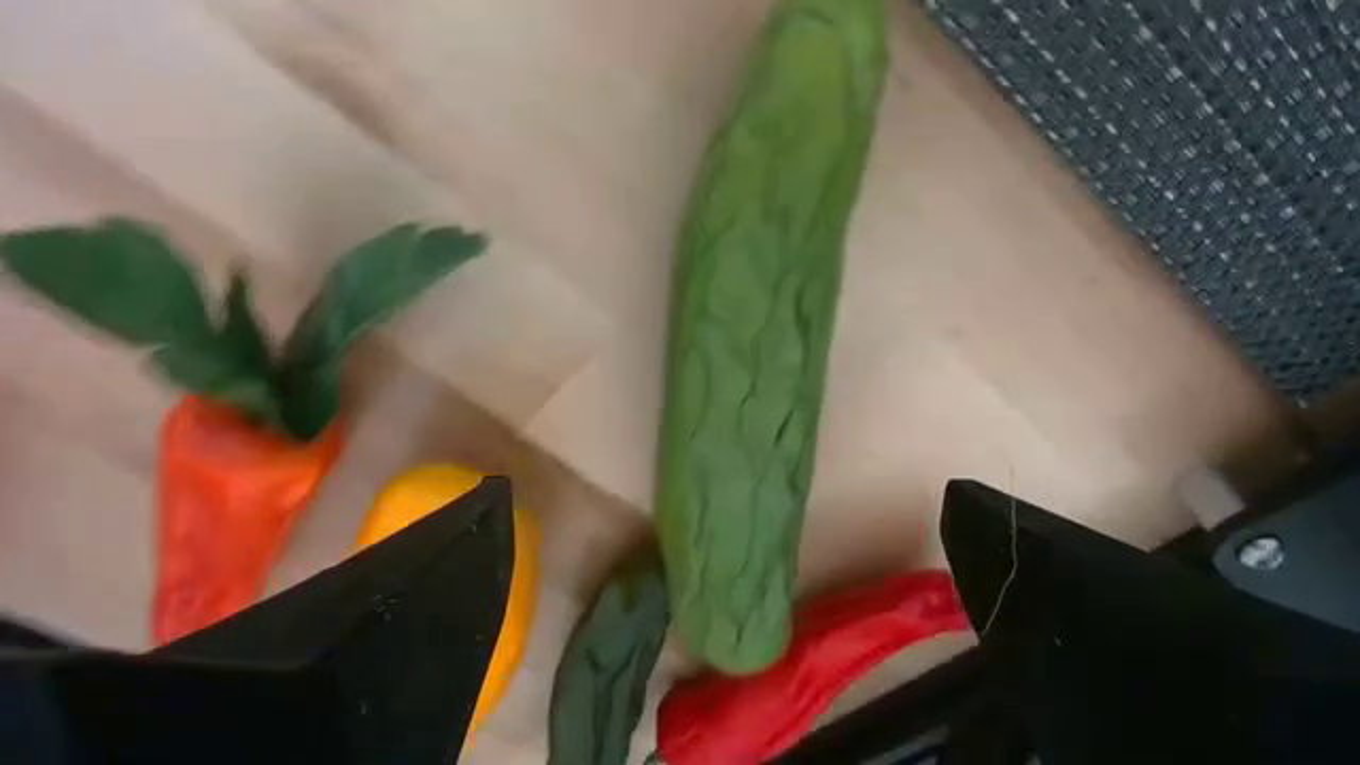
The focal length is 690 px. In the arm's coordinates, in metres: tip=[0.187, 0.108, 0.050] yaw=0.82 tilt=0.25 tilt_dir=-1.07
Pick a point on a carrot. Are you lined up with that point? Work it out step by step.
Carrot: at (224, 500)
Spot straight below the gripper: (743, 386)
Offset right in the image: about -0.116 m
Offset up in the image: about -0.031 m
Image right, in the arm's axes = (cos(yaw), sin(yaw)) = (cos(0.82), sin(0.82)) = (0.682, 0.731)
Image up, in the arm's axes = (-sin(yaw), cos(yaw)) = (-0.731, 0.682)
Move = offset right * image right + offset up * image up = -0.116 * (0.682, 0.731) + (-0.031) * (-0.731, 0.682) = (-0.056, -0.106) m
Goal = tip + move = (0.187, 0.108) + (-0.056, -0.106) = (0.131, 0.002) m
Distance to move = sqrt((-0.056)^2 + (-0.106)^2) = 0.120 m
Lined up (within 0.02 m)? 0.120 >= 0.02, so no
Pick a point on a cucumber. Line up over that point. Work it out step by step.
Cucumber: at (757, 338)
Spot straight below the gripper: (743, 386)
Offset right in the image: about 0.002 m
Offset up in the image: about 0.011 m
Image right, in the arm's axes = (cos(yaw), sin(yaw)) = (cos(0.82), sin(0.82)) = (0.682, 0.731)
Image up, in the arm's axes = (-sin(yaw), cos(yaw)) = (-0.731, 0.682)
Move = offset right * image right + offset up * image up = 0.002 * (0.682, 0.731) + 0.011 * (-0.731, 0.682) = (-0.007, 0.009) m
Goal = tip + move = (0.187, 0.108) + (-0.007, 0.009) = (0.180, 0.117) m
Distance to move = sqrt((-0.007)^2 + 0.009^2) = 0.011 m
Lined up before the move (within 0.02 m)? 0.011 < 0.02, so yes
